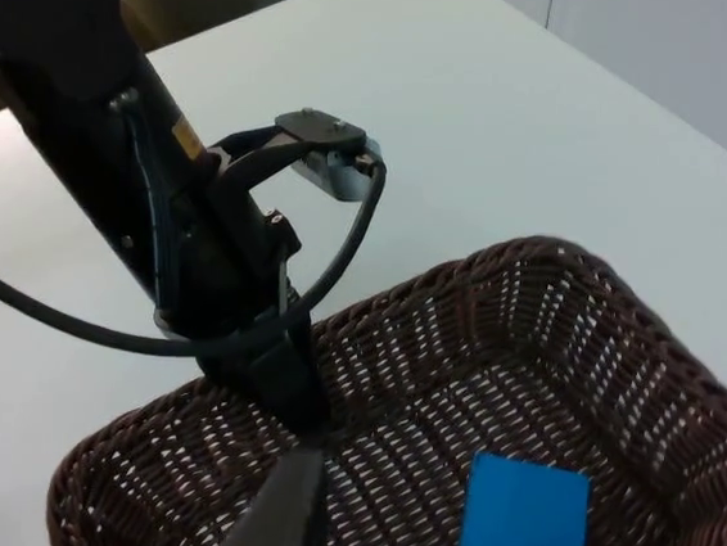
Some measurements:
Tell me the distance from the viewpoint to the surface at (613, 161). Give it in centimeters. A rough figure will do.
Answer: 71 centimeters
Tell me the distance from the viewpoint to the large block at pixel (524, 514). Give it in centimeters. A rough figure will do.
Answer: 35 centimeters
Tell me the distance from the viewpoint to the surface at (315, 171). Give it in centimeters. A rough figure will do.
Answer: 37 centimeters
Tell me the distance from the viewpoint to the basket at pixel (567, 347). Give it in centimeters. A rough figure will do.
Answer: 48 centimeters
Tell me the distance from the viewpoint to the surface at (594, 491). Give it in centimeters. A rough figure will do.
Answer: 46 centimeters
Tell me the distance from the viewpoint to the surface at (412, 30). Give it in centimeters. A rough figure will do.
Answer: 85 centimeters
